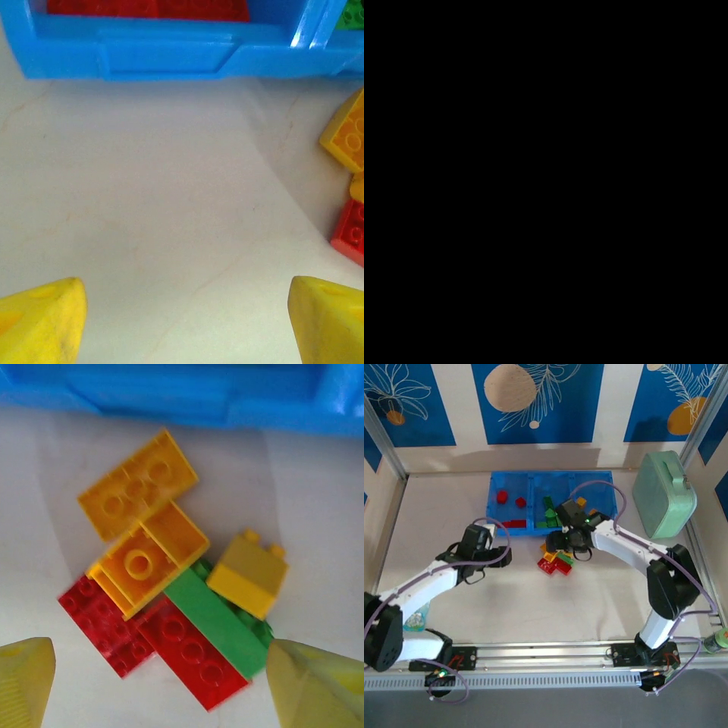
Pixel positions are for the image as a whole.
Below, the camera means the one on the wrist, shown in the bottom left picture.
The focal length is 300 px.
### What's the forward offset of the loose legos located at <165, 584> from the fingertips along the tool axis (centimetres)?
5

